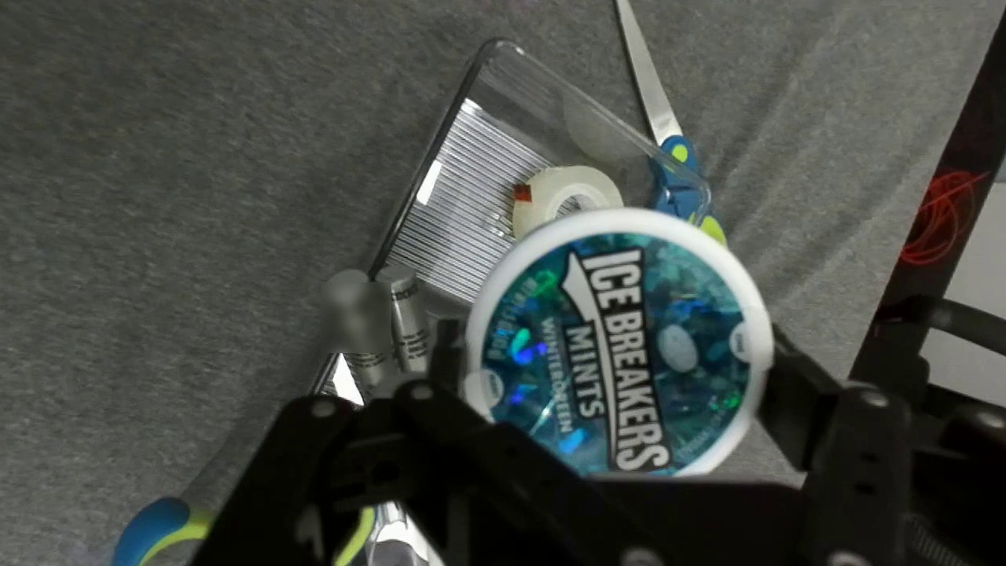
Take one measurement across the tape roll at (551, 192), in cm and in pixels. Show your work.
Actual span ~ 4.8 cm
Edges: (512, 209), (610, 179)
Span in pixels = sqrt((610 - 512)**2 + (209 - 179)**2) = 102 px
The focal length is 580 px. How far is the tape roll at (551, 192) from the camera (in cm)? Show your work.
Depth = focal length * actual span / span in pixels = 580 * 4.8 / 102 = 27.3 cm
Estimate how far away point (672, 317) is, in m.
0.142
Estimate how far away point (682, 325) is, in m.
0.142
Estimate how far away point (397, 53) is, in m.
0.256
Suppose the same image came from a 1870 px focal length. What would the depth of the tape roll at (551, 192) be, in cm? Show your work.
Depth = focal length * actual span / span in pixels = 1870 * 4.8 / 102 = 88.0 cm
